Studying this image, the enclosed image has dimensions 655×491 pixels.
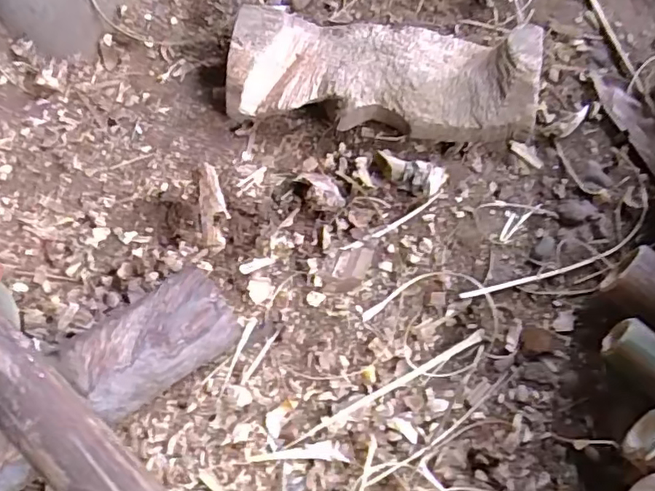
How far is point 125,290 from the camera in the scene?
49.3cm

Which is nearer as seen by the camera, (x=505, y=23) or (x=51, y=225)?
(x=51, y=225)

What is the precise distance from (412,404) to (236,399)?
0.472 ft

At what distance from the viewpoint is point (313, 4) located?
61.5 cm

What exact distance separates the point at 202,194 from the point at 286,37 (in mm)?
168

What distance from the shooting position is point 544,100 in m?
0.589

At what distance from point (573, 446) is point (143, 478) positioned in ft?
1.072

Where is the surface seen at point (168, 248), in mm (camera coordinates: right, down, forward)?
(-143, 2, 517)

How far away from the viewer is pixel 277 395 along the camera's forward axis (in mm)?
476

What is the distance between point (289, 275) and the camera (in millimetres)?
518

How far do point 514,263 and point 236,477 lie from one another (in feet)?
0.985

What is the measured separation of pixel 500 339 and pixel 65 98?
18.29 inches

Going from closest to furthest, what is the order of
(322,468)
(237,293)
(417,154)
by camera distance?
(322,468), (237,293), (417,154)

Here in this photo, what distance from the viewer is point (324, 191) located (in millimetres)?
536

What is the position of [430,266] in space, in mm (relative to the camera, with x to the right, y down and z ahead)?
(93, 19, 526)

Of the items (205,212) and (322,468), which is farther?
(205,212)

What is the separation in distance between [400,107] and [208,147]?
185 millimetres

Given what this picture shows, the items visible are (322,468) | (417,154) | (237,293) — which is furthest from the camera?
(417,154)

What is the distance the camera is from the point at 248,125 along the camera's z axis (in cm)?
56.4

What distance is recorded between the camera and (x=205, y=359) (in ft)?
1.497

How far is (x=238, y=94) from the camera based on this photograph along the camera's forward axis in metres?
0.534

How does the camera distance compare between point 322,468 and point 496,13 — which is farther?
point 496,13

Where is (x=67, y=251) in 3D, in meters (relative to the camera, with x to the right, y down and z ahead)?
(-0.229, 0.005, 0.503)
